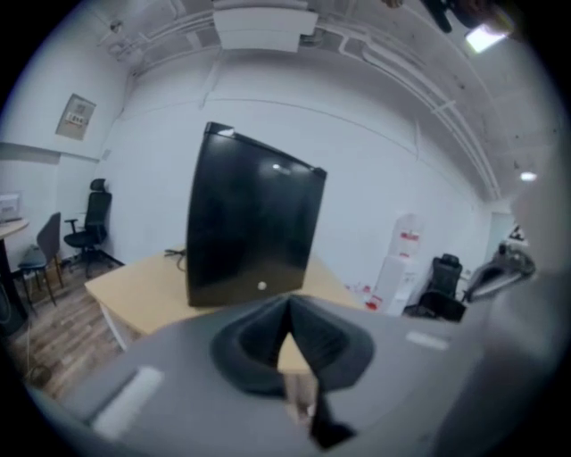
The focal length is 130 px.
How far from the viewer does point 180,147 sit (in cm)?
100.5

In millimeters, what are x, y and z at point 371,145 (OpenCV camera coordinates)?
(895, -902, 1161)

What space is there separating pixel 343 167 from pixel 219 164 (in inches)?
48.06

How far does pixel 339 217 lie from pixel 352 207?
17.3cm

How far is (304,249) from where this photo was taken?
482 millimetres

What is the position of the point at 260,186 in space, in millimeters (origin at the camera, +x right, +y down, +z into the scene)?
(-71, -111, 332)

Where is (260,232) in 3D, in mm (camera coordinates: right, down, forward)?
(-72, 9, 361)

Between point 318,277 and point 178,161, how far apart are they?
1.579 m

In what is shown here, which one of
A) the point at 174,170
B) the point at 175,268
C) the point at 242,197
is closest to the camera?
the point at 242,197

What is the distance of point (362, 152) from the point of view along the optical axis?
116.3 cm

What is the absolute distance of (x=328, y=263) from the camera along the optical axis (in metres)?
1.254

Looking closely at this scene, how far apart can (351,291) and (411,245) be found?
0.796 m

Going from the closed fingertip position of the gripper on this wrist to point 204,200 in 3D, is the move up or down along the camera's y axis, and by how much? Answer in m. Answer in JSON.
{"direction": "up", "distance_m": 0.118}

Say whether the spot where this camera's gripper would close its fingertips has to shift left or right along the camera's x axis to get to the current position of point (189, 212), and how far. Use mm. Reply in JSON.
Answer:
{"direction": "left", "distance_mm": 221}

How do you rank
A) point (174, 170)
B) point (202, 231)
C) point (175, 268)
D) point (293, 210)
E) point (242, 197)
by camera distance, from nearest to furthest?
point (202, 231) → point (242, 197) → point (293, 210) → point (175, 268) → point (174, 170)

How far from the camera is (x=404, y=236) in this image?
1162mm

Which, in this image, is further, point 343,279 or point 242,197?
point 343,279

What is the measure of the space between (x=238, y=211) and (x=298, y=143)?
3.637ft

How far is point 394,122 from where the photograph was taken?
1.140m

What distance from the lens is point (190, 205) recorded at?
0.253 m

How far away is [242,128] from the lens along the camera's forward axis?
1.046 metres

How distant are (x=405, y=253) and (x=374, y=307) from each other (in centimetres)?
72.2

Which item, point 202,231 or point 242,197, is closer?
point 202,231

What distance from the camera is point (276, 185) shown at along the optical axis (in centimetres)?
35.6

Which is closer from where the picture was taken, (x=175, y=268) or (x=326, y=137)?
(x=175, y=268)

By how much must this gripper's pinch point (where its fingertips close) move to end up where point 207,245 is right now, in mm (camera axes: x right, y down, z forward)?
(-197, -14, 179)

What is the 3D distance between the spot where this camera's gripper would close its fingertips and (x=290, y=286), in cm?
40.6
